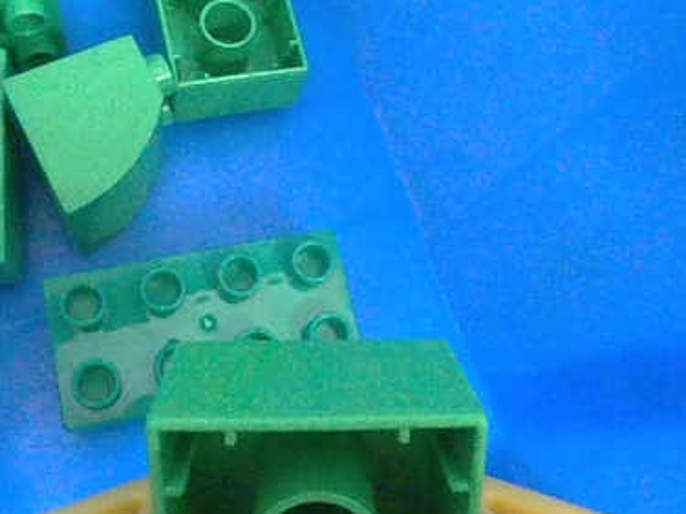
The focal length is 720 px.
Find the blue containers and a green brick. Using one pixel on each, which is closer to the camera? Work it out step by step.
Blue containers: at (586, 81), depth ≈ 11.6 cm
Green brick: at (319, 492), depth ≈ 6.9 cm
Comparison: 6.9 < 11.6
Closer: green brick
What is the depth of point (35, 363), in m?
0.158
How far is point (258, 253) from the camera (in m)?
0.156
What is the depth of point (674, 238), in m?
0.110
